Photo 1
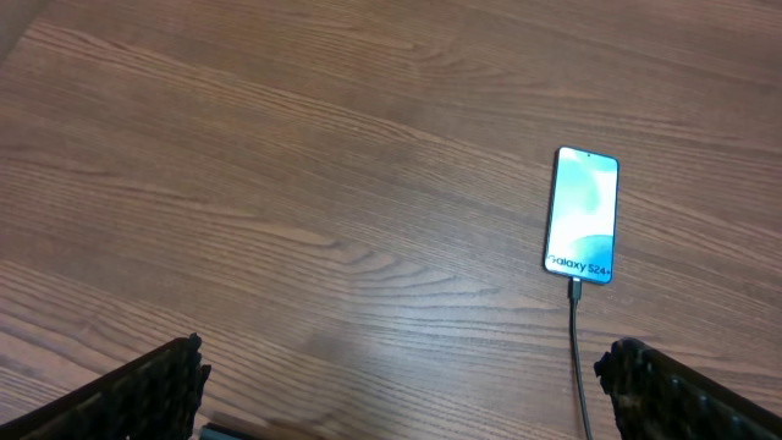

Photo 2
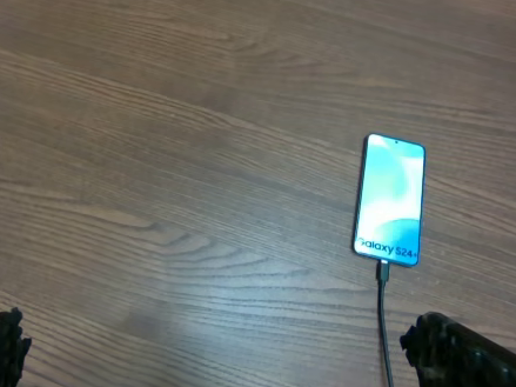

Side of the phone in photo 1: right.
